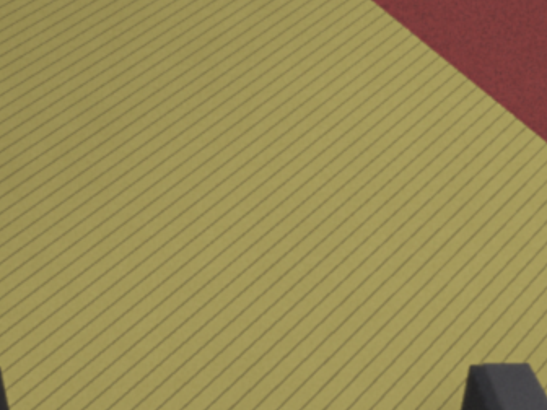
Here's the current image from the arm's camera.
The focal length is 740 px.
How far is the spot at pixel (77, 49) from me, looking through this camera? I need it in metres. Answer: 0.496 metres
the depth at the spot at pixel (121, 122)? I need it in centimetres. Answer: 47.5 centimetres
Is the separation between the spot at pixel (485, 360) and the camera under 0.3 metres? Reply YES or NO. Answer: NO
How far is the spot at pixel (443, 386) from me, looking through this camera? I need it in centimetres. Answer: 43.2 centimetres
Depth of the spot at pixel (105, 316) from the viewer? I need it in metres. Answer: 0.416 metres
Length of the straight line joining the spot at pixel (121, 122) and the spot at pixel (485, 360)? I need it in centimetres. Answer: 26.6 centimetres
